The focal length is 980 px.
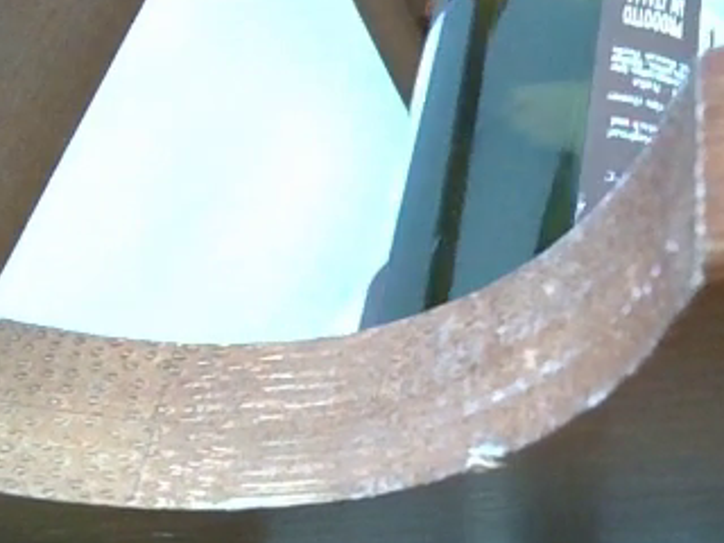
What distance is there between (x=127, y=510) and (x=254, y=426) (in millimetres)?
11

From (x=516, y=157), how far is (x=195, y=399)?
8.7 cm

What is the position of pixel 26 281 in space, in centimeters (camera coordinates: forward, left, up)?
(39.4, 12.2, -0.5)

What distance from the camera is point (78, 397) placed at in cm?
7.9

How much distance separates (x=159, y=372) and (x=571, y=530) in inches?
1.35

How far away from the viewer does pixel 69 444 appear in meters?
0.077

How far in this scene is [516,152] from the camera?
0.152 meters

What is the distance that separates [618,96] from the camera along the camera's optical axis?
0.154 m

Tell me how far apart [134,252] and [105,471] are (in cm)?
34.6

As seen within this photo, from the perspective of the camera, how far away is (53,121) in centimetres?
15.0

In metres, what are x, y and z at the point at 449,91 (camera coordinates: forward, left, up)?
(0.168, -0.015, 0.030)

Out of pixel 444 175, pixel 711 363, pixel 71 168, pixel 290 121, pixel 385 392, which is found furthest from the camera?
pixel 290 121

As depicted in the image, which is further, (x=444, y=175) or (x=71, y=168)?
(x=71, y=168)

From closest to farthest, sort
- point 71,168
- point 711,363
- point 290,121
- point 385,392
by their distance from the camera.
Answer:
1. point 711,363
2. point 385,392
3. point 71,168
4. point 290,121

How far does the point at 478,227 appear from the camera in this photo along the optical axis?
14.7 centimetres

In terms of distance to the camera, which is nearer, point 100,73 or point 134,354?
point 134,354

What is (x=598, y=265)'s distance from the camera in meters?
0.061

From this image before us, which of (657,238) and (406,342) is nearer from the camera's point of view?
(657,238)

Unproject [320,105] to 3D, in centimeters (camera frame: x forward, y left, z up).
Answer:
(43.7, 1.6, 7.0)

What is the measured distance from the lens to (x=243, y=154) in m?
0.426

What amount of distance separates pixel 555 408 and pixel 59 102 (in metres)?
0.112

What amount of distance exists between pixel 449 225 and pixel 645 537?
0.085 meters

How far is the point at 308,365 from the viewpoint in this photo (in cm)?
7.6
